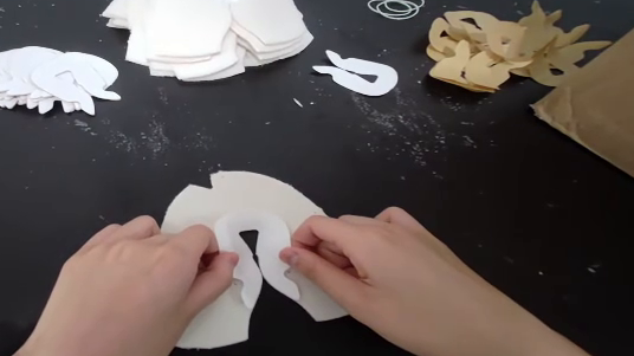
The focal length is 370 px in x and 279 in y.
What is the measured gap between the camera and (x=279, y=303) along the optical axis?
0.25m

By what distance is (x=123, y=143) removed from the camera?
0.26 m

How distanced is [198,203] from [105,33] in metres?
0.26

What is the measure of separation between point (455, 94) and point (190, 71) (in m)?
0.25

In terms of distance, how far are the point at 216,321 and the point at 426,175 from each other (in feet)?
0.68

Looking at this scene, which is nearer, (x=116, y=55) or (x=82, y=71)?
(x=82, y=71)

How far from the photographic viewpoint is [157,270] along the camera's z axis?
0.17 metres

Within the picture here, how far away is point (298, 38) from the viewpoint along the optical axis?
34.6 centimetres

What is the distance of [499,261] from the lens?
31.2cm

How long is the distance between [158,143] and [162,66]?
0.335 ft

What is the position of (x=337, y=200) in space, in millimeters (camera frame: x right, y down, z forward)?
(11, 20, 293)

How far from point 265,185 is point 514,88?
0.28 m

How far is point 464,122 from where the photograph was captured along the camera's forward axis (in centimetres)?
37.2

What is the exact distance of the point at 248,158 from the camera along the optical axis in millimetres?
291

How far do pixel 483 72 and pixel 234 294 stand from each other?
35.2 centimetres

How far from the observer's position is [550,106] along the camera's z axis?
38.4 cm

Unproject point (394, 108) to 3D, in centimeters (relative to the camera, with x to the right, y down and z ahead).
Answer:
(6.3, -8.3, 35.9)

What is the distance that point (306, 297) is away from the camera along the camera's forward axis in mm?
251

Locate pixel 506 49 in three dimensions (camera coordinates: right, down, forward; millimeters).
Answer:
(172, -167, 413)
